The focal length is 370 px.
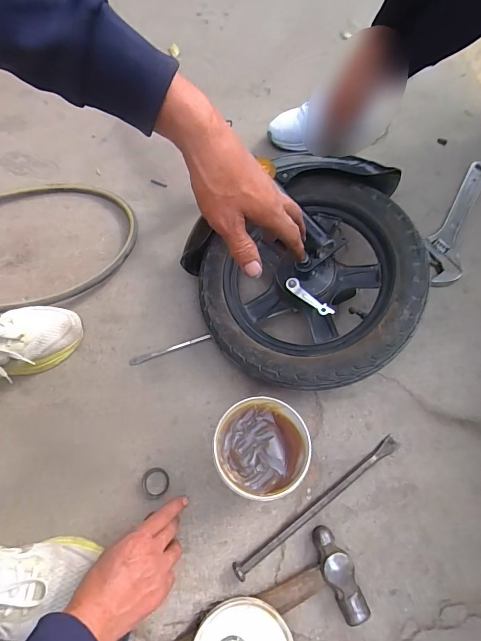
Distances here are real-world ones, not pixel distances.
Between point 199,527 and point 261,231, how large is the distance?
464mm

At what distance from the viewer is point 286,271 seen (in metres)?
0.578

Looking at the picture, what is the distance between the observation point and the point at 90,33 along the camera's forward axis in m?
0.241

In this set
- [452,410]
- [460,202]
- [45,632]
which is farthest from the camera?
[460,202]

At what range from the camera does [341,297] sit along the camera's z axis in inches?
26.71

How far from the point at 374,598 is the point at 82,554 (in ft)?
1.270

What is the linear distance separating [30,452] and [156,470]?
7.62 inches

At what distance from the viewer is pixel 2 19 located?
0.744ft

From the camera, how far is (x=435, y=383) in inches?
24.31

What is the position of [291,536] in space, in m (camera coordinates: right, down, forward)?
(0.073, 0.307, 0.523)

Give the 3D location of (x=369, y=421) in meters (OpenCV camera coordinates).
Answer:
(0.208, 0.163, 0.592)

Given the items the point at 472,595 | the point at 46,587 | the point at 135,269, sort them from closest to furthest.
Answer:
the point at 46,587
the point at 472,595
the point at 135,269

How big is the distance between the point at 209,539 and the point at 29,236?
0.623 m

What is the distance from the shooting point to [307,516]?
1.694 ft

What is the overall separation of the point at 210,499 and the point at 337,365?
0.268 m

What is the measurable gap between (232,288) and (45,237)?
0.395m

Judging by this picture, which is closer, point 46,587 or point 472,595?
point 46,587

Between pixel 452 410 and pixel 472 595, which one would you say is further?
pixel 452 410

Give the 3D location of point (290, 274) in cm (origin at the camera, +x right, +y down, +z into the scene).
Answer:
(7.7, -7.1, 57.5)

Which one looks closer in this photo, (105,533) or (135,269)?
(105,533)

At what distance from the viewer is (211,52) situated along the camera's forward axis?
1043mm

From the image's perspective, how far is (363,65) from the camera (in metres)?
0.698

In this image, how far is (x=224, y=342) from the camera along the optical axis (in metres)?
0.573
